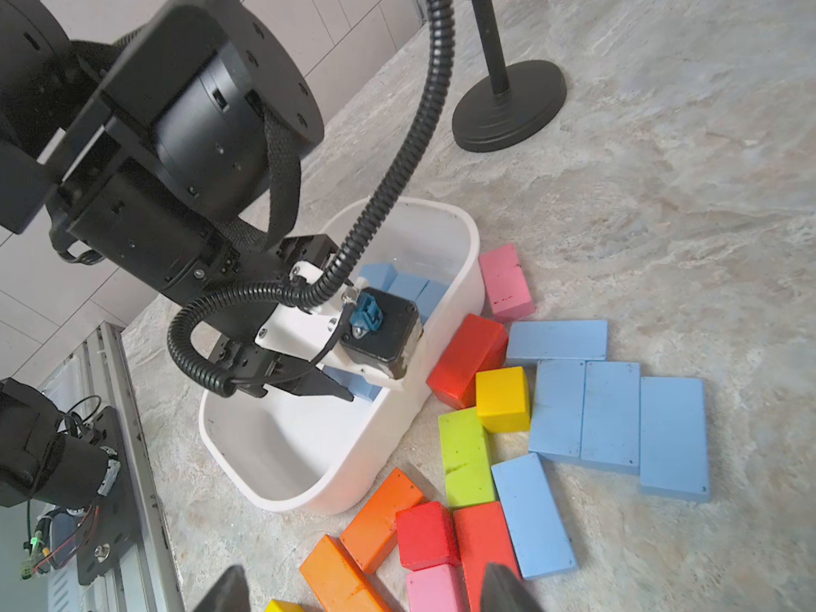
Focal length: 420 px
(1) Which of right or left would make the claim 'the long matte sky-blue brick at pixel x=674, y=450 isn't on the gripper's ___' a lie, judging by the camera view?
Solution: right
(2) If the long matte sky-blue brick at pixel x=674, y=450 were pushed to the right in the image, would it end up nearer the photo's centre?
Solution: no
